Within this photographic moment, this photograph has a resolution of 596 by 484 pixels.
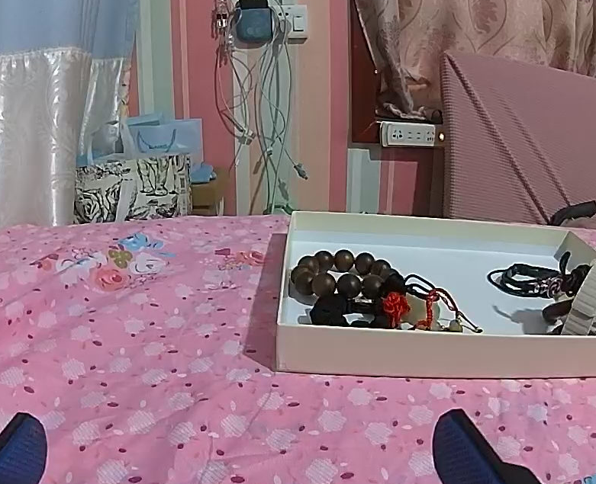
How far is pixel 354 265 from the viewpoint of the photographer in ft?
1.38

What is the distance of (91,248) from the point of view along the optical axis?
0.44m

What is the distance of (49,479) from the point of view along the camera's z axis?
0.18 meters

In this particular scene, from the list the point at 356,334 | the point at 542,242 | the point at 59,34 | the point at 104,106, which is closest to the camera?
the point at 356,334

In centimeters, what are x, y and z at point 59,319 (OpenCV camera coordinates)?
(-17.1, 5.4, 30.7)

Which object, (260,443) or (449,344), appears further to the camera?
(449,344)

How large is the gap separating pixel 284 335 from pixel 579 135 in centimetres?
122.3

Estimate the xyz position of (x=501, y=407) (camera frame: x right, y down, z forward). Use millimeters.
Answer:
(125, 95, 252)

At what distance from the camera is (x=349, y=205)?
124.4 cm

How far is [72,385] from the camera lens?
0.25 m

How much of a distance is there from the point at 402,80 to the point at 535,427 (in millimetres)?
1036

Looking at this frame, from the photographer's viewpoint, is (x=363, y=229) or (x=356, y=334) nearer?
(x=356, y=334)

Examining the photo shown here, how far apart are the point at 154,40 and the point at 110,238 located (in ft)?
2.56

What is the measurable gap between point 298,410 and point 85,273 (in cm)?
22.6

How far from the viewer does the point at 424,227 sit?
49.0 centimetres

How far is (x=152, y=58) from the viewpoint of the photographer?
108.0 cm

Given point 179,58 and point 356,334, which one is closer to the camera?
point 356,334

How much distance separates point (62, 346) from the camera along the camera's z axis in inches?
10.90

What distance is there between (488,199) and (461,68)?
12.94 inches

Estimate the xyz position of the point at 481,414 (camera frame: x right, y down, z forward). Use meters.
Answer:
(0.109, 0.096, 0.246)

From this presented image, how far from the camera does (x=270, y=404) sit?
0.823 feet

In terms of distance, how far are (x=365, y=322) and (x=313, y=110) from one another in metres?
0.92

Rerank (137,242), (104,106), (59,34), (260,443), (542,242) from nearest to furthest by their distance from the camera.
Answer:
(260,443), (137,242), (542,242), (59,34), (104,106)
